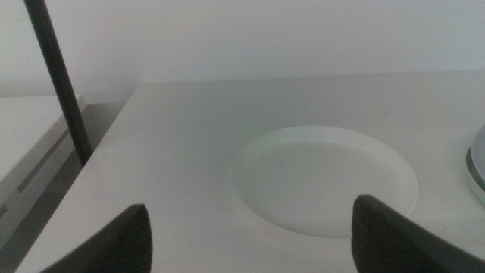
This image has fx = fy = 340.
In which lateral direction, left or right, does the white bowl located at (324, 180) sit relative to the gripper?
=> Right
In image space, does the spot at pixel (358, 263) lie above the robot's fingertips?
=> No
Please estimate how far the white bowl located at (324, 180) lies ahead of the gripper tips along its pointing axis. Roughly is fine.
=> 23cm
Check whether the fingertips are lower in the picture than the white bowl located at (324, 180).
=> Yes
